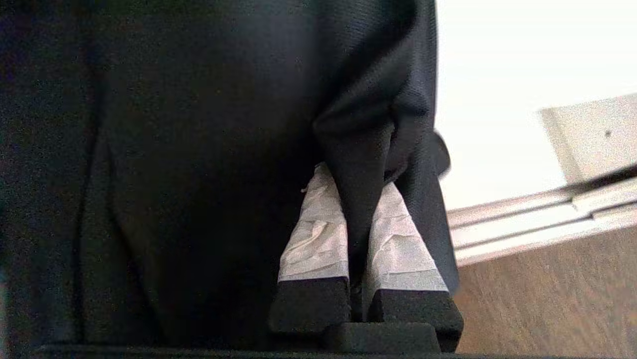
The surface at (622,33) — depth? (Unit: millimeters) about 226mm
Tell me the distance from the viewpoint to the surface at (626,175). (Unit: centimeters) about 59.8cm
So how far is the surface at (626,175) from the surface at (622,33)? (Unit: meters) about 0.528m
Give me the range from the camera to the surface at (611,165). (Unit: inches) about 23.8in
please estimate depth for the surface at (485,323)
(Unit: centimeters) about 63.7cm
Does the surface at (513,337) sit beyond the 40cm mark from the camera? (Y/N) Y
